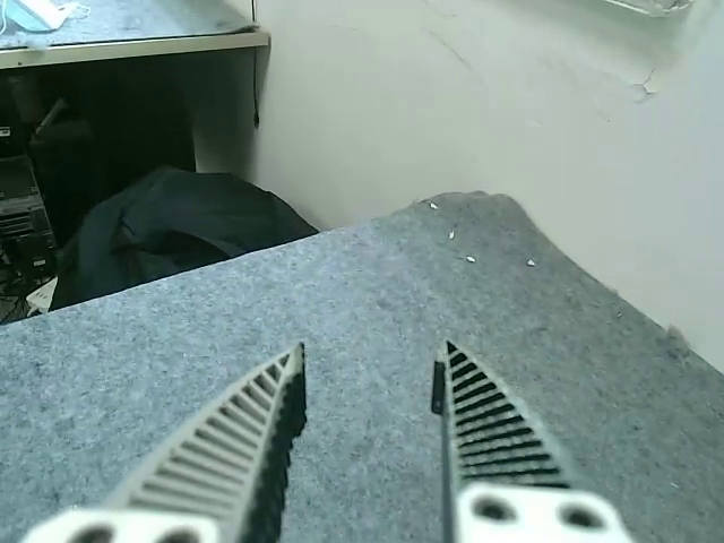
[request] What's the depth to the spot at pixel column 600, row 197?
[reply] Approx. 52cm.
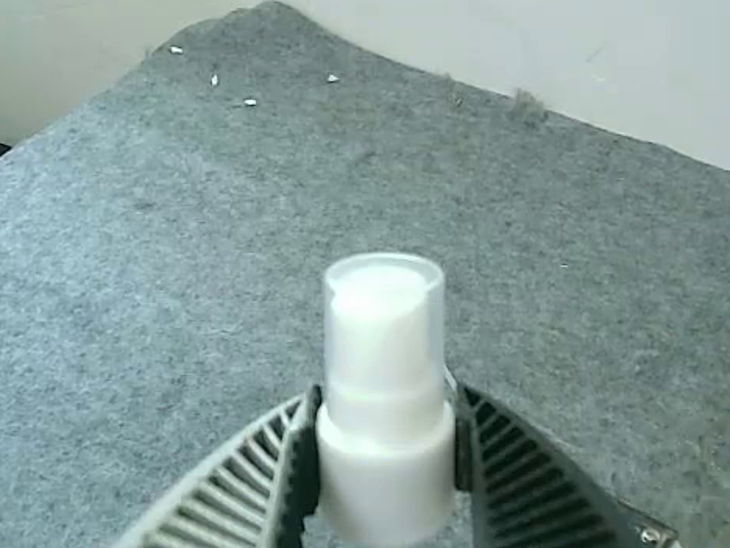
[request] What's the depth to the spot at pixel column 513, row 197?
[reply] Approx. 46cm.
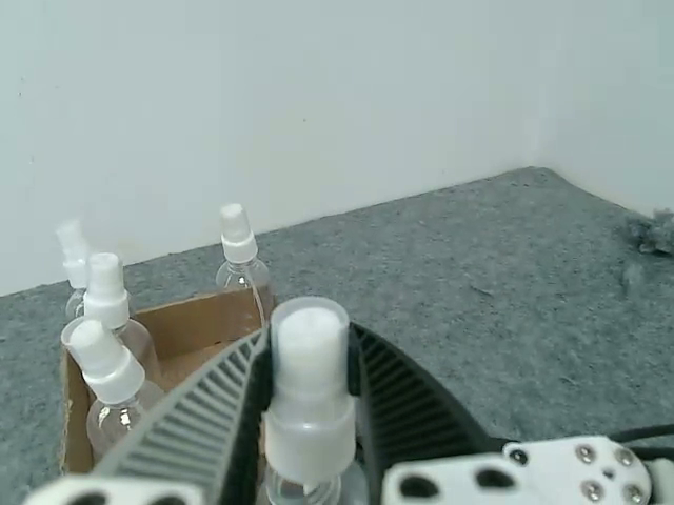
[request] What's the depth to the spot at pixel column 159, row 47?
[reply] Approx. 43cm.
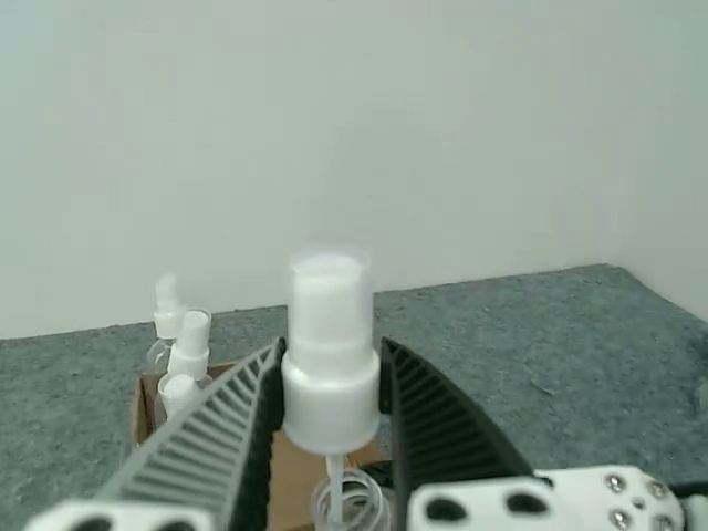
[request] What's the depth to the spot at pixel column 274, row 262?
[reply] Approx. 57cm.
